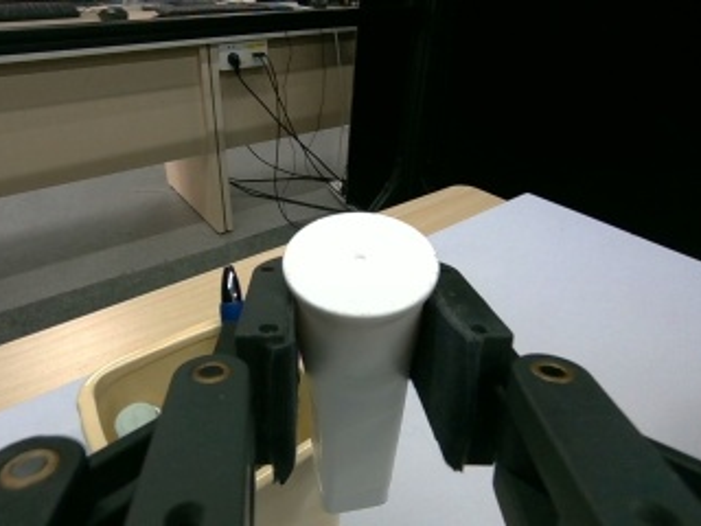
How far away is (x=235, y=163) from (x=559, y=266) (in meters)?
1.855

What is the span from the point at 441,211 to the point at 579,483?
0.573 meters

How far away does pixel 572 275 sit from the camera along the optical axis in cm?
46.5

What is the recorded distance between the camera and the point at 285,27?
4.448ft

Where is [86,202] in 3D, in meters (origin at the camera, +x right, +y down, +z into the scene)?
(-1.195, -0.273, 2.057)

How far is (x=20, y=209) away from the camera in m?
1.980

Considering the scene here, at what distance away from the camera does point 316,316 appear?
0.084 metres

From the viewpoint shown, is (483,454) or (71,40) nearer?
(483,454)

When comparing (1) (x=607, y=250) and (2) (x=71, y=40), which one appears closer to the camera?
(1) (x=607, y=250)

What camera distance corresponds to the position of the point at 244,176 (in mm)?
2147

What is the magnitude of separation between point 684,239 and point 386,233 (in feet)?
3.637

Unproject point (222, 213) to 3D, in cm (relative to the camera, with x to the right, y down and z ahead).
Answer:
(-49.5, -19.0, 179.7)

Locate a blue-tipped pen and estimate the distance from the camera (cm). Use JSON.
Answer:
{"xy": [228, 294], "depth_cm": 20.1}

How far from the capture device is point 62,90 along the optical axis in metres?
1.276

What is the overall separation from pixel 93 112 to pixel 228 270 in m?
1.425

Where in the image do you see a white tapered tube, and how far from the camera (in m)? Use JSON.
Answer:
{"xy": [358, 329], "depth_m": 0.083}

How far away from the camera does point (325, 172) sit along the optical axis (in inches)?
85.57

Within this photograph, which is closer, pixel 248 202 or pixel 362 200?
pixel 362 200

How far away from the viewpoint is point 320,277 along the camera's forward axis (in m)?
0.087
